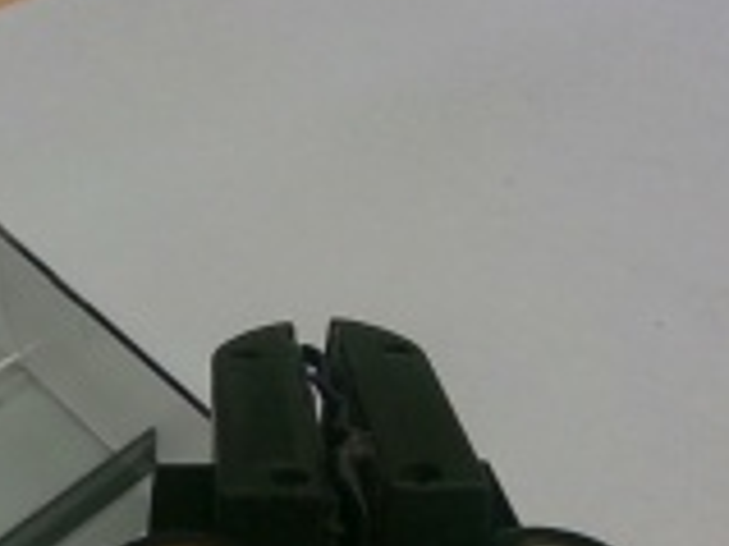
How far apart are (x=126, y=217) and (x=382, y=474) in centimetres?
23.0

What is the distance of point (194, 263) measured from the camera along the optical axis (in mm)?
288

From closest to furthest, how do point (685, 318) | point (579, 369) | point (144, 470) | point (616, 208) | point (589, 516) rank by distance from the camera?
point (144, 470), point (589, 516), point (579, 369), point (685, 318), point (616, 208)

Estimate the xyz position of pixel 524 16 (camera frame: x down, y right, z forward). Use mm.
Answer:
(-98, 60, 409)

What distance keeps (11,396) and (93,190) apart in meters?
0.083

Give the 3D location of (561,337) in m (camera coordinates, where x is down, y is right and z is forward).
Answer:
(0.019, 0.055, 0.296)

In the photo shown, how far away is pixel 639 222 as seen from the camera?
33.7 centimetres

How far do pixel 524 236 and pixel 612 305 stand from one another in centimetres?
3.4

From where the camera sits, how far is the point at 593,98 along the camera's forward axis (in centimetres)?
38.0

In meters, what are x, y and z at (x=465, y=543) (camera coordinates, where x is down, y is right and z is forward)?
(0.021, 0.008, 0.078)

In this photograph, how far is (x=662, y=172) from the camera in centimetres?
35.8

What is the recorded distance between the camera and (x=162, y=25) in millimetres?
364

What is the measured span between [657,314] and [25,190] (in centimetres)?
19.3

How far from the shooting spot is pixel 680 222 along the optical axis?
341 mm

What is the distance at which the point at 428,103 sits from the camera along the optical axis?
1.183 feet

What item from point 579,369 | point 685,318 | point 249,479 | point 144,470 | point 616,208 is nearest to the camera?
point 249,479

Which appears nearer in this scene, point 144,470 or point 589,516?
point 144,470

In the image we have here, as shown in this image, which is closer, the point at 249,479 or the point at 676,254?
the point at 249,479

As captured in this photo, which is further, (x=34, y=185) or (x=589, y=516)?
(x=34, y=185)

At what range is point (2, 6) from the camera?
0.373 metres

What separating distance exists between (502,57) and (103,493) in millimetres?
239

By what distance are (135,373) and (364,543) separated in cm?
13.9

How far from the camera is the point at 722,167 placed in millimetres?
365
